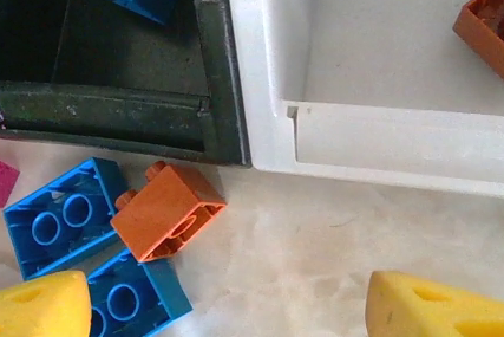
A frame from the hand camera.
If a banner gradually covered the image from the top down, which of the blue brick located at (x=139, y=298) or the orange-brown brick located at (x=161, y=218) would be hidden first? The orange-brown brick
Which direction, right or left, should a viewer glance to move from the blue lego located at (x=58, y=226) over to the blue brick located at (x=139, y=298) in this picture? Right
If someone at the camera is told to take the rightmost of the two, which do they pick, the blue brick located at (x=139, y=298) or the blue lego located at (x=58, y=226)? The blue brick
